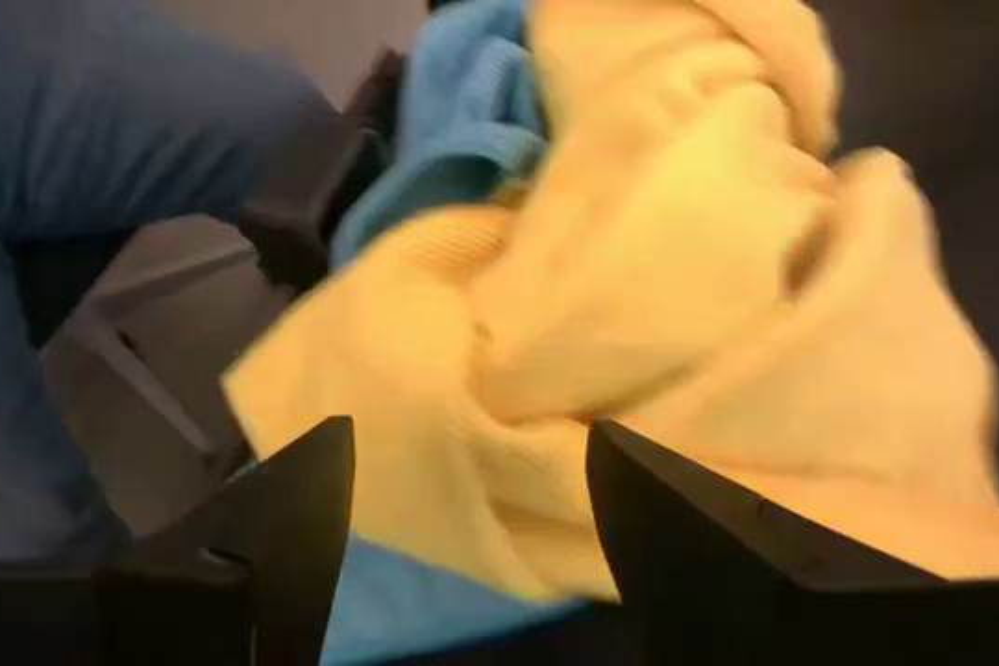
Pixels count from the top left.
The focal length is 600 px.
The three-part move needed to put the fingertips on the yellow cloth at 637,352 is 38mm to the right, 6mm up and 28mm forward.
